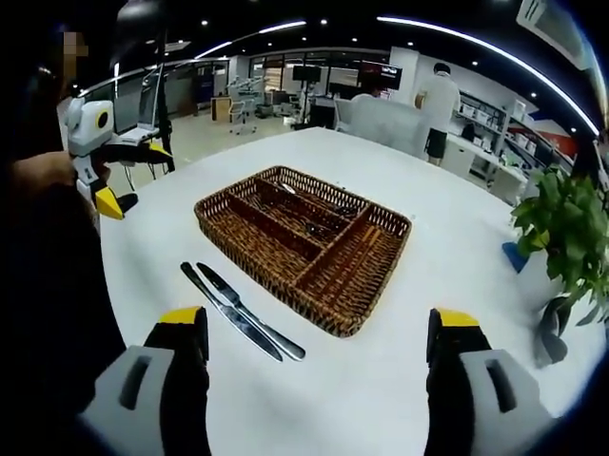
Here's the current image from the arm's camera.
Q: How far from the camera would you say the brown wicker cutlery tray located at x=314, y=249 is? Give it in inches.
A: 12.0 inches
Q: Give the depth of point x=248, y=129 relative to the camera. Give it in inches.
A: 145.1 inches
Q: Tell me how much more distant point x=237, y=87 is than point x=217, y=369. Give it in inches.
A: 142.5 inches
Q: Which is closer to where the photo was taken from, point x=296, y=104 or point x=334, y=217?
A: point x=334, y=217
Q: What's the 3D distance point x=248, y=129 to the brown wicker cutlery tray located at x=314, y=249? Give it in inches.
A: 162.7 inches
